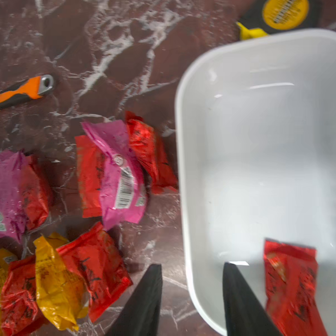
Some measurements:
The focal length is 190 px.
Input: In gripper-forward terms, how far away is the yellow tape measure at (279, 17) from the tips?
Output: 6.9 inches along the approach axis.
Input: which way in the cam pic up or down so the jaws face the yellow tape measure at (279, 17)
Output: Needs to go up.
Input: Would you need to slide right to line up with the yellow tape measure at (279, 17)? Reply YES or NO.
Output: YES
